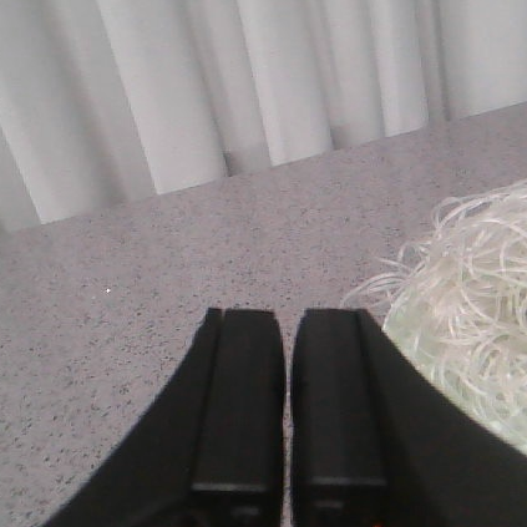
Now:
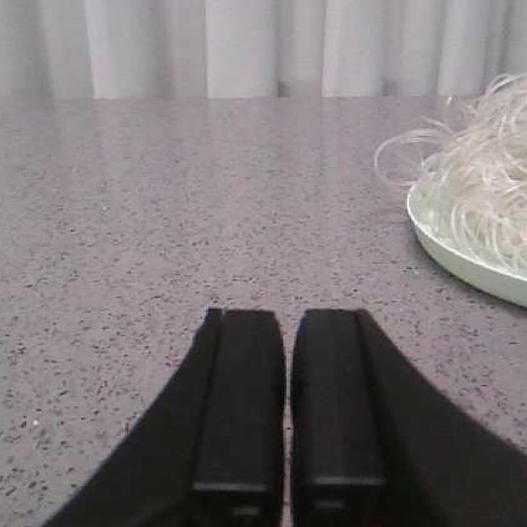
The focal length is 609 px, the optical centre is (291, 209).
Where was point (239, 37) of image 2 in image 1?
[175, 126]
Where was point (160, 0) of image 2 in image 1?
[84, 103]
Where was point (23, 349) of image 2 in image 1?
out of view
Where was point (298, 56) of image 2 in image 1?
[239, 124]
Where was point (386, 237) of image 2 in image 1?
hidden
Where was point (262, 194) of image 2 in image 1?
hidden
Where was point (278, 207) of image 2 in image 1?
hidden
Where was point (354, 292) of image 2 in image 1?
hidden
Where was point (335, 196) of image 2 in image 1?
hidden
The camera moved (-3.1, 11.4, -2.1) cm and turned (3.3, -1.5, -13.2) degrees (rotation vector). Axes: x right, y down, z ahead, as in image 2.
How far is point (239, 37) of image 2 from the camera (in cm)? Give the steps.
Same point in image 1: (175, 126)
Lens distortion: small
Corrected for the turn = (175, 126) rotated by (-3.3, 1.5, 13.2) degrees = (210, 139)
Disparity in y = 139 - 37 = 102 px
Pixels from centre = 139 - 209 = -70 px
Depth = (focal length * move down - pixels from centre * move ahead) / disparity = (609 * 11.4 - (-70) * (-2.1)) / 102 = (6942.6 - 147) / 102 = 6795.6 / 102 = 66.6 cm
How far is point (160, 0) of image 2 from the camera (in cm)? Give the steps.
Same point in image 1: (84, 103)
Lens distortion: small
Corrected for the turn = (84, 103) rotated by (-3.3, 1.5, 13.2) degrees = (129, 98)
Disparity in y = 98 - 0 = 98 px
Pixels from centre = 98 - 209 = -111 px
Depth = (focal length * move down - pixels from centre * move ahead) / disparity = (609 * 11.4 - (-111) * (-2.1)) / 98 = (6942.6 - 233.1) / 98 = 6709.5 / 98 = 68.5 cm
